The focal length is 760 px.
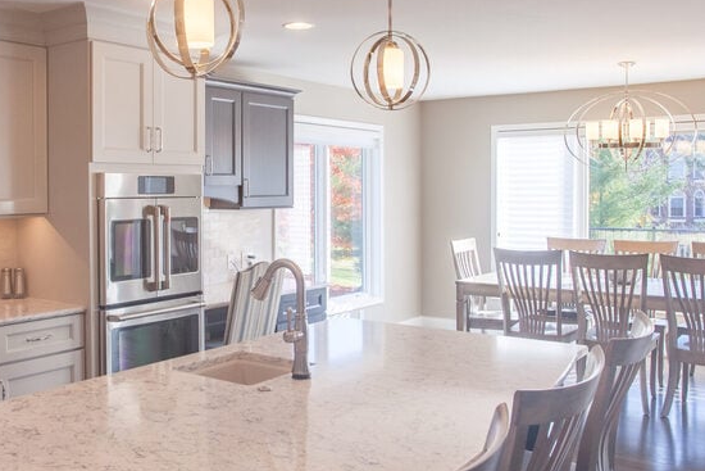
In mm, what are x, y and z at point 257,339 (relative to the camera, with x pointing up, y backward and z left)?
(-393, -2915, 372)

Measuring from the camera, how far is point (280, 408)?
6.74 feet

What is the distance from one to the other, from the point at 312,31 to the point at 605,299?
2.44 metres

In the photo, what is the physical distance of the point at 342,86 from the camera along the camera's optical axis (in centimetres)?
669

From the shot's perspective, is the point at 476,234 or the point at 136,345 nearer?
the point at 136,345

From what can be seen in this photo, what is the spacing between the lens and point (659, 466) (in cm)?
415

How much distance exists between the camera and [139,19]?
389 centimetres

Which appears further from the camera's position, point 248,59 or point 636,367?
point 248,59

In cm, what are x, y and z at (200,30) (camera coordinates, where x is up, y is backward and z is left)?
(53, -191, 39)

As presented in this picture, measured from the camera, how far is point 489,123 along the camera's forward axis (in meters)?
7.56

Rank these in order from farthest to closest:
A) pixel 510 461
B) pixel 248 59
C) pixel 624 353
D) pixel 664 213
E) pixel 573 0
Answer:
pixel 664 213, pixel 248 59, pixel 573 0, pixel 624 353, pixel 510 461

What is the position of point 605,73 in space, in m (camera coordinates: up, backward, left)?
(1.28, -6.16, -1.98)

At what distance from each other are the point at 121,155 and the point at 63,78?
0.49 metres

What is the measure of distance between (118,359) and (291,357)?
4.96ft

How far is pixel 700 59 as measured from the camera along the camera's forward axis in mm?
5555

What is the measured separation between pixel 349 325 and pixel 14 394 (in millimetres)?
1599

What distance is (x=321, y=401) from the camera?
7.01ft

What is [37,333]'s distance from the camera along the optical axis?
11.6 feet

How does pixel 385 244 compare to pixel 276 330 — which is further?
pixel 385 244

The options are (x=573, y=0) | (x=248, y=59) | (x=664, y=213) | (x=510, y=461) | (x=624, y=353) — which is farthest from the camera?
(x=664, y=213)

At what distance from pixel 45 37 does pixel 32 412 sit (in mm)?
2518

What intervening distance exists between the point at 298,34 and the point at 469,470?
3675 millimetres

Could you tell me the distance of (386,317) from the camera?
738cm
